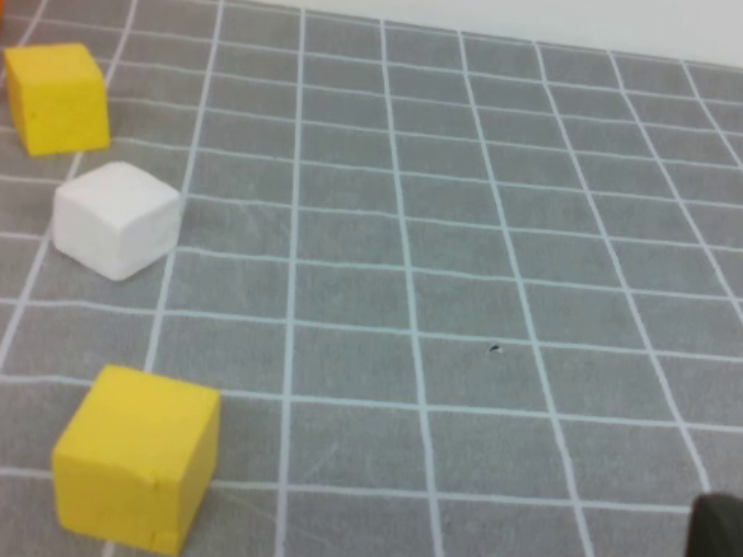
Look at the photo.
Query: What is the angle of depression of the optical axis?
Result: 38°
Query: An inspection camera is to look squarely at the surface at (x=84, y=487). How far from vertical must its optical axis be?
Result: 90°
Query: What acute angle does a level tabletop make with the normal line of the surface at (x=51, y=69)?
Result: 88°
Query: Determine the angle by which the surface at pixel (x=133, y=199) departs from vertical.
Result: 85°
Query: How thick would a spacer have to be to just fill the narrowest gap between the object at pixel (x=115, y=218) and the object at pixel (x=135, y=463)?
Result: 8 centimetres
